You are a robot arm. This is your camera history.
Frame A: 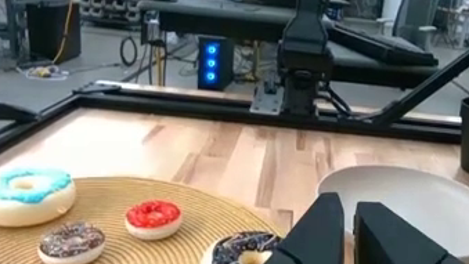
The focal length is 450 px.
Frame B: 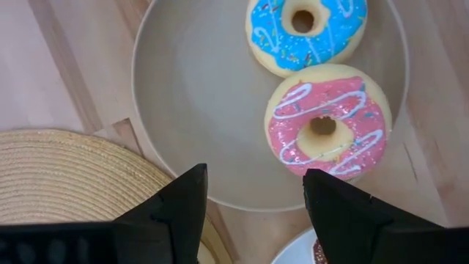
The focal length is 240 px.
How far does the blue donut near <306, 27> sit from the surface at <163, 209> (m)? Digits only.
0.171
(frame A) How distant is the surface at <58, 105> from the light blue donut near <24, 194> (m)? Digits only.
0.421
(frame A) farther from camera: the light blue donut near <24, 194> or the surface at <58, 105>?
surface at <58, 105>
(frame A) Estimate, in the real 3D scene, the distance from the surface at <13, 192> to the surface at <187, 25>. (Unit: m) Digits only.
0.901
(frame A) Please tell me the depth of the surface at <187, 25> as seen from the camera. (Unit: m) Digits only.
1.292
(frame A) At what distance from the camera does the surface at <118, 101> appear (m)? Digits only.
0.912
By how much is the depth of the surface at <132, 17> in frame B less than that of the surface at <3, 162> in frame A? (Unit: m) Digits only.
0.446
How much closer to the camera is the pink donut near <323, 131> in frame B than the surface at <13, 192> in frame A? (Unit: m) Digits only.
0.303
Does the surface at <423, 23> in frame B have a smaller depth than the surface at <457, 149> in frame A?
Yes
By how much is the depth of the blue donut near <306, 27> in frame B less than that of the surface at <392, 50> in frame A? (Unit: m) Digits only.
0.919
